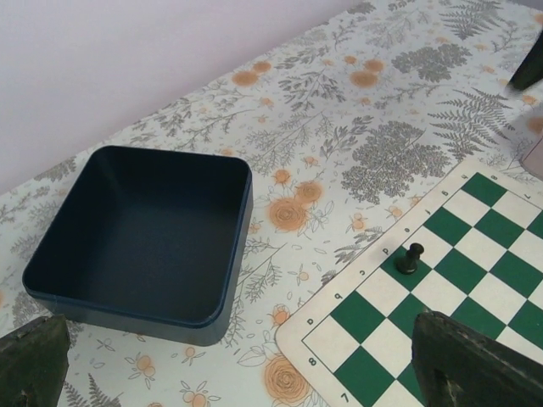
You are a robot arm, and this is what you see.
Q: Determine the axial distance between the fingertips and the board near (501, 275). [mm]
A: 221mm
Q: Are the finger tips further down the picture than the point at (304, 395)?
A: no
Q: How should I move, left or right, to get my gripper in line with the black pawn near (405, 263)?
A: right
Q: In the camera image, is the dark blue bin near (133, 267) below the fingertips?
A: no
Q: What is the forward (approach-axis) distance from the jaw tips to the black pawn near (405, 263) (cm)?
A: 22.6cm
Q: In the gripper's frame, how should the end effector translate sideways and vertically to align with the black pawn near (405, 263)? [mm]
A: right: 164mm and down: 131mm
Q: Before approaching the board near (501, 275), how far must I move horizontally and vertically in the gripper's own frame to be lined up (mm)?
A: right: 257mm and down: 142mm
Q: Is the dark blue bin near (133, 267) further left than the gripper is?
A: yes
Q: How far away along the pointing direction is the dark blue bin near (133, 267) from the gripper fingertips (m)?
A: 0.251m
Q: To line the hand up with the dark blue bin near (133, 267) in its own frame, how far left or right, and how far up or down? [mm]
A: left: 109mm and down: 155mm
